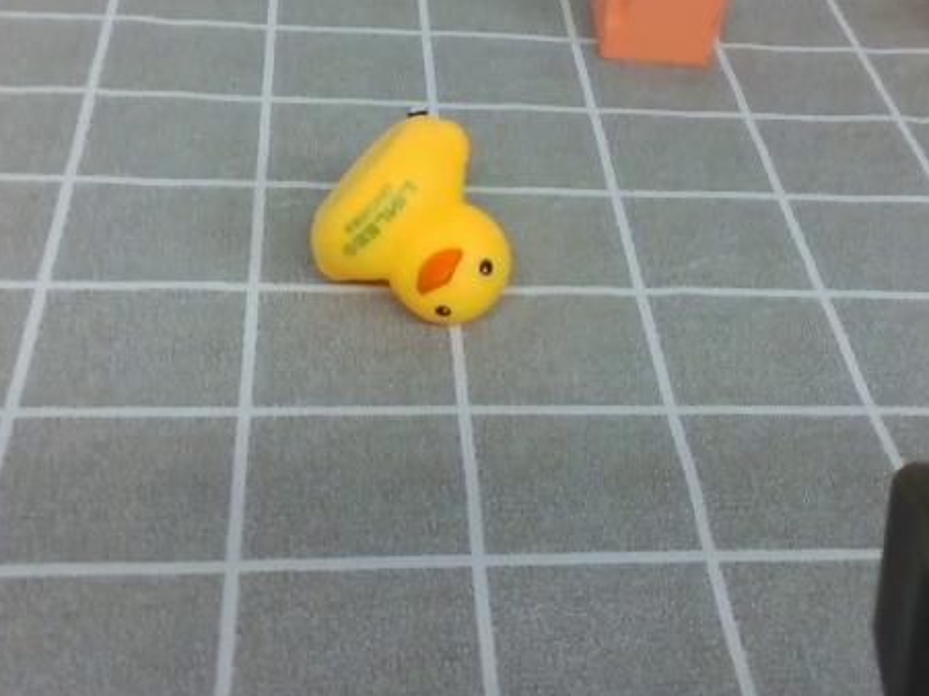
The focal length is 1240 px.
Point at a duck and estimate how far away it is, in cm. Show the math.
Location: (396, 223)
Edge pixels: (341, 179), (512, 252)
Size in pixels = √((512 − 341)² + (252 − 179)²) = 186 px
Real size ≈ 4.5 cm
Distance from the camera = focal length × real size ÷ size in pixels = 1240 × 4.5 ÷ 186 = 30.0 cm
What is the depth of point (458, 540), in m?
0.262
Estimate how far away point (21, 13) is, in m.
0.395
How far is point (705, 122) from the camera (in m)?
0.392
